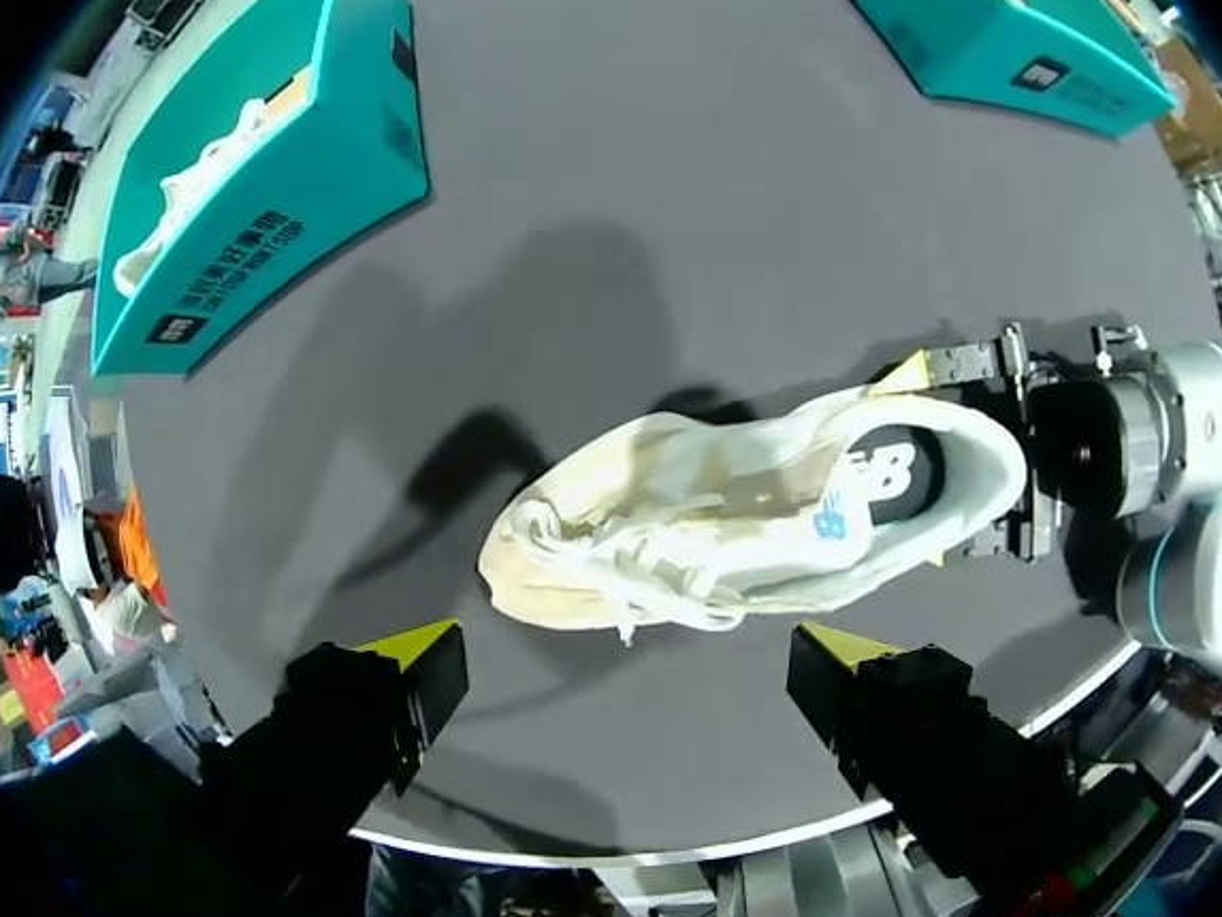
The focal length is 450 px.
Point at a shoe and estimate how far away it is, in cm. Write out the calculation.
Pixel: (679, 521)
Endpoints: (740, 426), (765, 612)
Size in the image = sqrt((765 - 740)**2 + (612 - 426)**2) = 188 px
Real size ~ 8.5 cm
Distance from the camera = focal length * real size / size in the image = 450 * 8.5 / 188 = 20.3 cm
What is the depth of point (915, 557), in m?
0.183
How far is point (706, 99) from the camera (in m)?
0.238
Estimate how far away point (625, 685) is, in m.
0.301
